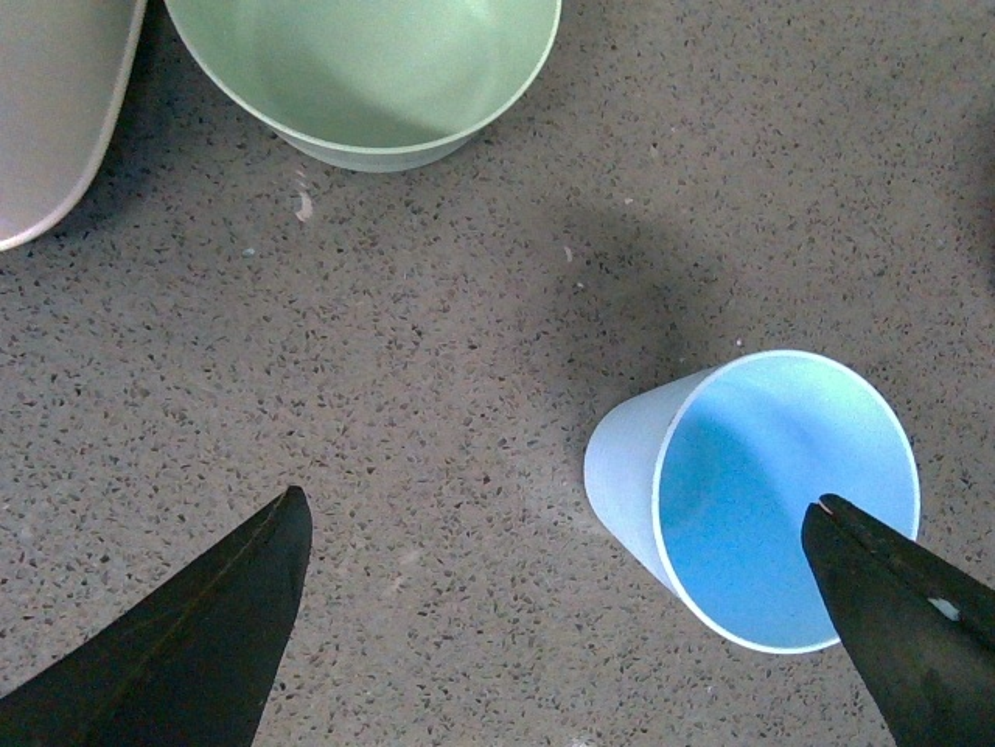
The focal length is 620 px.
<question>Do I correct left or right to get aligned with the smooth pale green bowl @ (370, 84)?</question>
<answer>left</answer>
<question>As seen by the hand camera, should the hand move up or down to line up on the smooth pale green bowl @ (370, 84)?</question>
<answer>up</answer>
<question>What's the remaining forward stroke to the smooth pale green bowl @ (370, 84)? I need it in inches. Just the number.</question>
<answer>7</answer>
